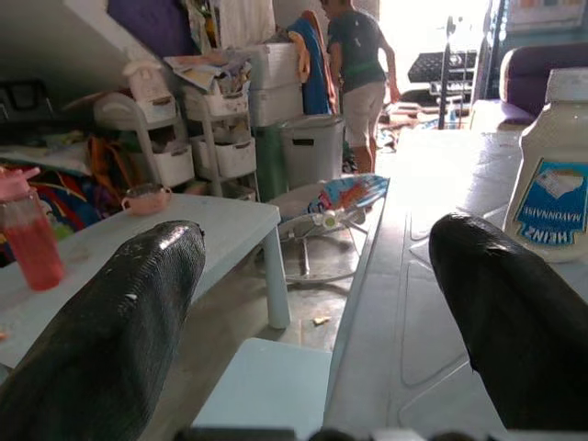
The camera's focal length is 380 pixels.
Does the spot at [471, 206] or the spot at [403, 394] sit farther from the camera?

The spot at [471, 206].

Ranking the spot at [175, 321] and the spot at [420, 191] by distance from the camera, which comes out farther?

The spot at [420, 191].

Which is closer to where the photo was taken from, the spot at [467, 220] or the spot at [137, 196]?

The spot at [467, 220].

